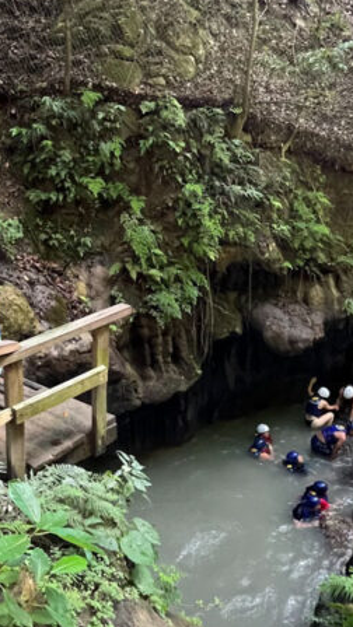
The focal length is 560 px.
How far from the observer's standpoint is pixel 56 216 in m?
8.68

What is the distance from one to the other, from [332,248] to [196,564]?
6112 mm

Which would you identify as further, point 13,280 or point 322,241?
point 322,241

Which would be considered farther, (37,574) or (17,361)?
(17,361)

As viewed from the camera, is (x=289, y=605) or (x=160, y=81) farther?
(x=160, y=81)

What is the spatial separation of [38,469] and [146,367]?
14.1ft

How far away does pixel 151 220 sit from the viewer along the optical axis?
9.13 m

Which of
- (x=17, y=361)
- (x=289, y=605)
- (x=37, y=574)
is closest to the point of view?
(x=37, y=574)

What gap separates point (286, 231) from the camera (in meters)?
9.99

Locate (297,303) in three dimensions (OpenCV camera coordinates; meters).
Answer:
(2.25, -0.26, 10.51)

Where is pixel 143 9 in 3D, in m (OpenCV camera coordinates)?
(-0.60, -5.54, 9.71)

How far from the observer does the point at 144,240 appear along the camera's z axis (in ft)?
28.7

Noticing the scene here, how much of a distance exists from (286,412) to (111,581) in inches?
310

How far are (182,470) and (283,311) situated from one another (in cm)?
337

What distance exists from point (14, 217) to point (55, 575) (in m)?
5.84

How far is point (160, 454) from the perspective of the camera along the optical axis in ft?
32.2

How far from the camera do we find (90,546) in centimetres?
373

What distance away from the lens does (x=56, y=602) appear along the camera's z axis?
11.8ft

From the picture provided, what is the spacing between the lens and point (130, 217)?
884 centimetres

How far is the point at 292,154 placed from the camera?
10.6 meters

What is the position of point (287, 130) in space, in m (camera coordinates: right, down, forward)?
(2.11, -3.52, 10.45)

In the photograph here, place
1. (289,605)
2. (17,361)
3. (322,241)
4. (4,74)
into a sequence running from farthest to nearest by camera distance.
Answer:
(322,241) > (4,74) > (289,605) > (17,361)

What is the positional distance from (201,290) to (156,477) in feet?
10.4
